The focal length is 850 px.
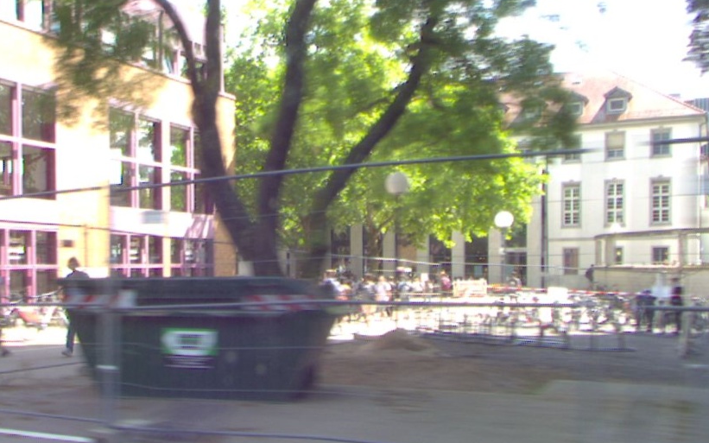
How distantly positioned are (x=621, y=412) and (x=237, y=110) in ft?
129

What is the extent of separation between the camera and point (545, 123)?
61.7 ft

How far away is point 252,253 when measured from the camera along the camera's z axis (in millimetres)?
12733

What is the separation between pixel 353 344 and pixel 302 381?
11.4 meters

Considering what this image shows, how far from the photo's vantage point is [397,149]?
21709 millimetres

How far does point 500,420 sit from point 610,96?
64079 mm

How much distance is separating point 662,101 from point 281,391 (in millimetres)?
67566

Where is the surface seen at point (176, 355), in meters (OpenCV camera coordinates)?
(-1.79, 1.29, 8.33)

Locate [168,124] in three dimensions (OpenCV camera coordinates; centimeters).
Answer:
(-773, -390, 3486)

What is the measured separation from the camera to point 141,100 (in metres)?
16.6

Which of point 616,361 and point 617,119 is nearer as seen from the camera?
point 616,361

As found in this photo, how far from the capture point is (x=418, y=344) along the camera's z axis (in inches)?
713

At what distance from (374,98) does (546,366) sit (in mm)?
6609

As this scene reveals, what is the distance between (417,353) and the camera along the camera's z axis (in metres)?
17.9

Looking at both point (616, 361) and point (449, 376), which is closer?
point (449, 376)

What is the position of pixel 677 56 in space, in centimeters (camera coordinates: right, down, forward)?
(247, -122, 729)

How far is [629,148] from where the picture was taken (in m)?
67.3

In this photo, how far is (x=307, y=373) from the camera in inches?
341

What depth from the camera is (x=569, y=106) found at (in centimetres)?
1823

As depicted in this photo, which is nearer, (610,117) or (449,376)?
(449,376)

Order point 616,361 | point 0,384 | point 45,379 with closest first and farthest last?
point 0,384 → point 45,379 → point 616,361

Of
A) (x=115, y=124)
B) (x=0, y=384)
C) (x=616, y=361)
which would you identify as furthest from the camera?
(x=616, y=361)

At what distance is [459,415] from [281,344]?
2.65 m
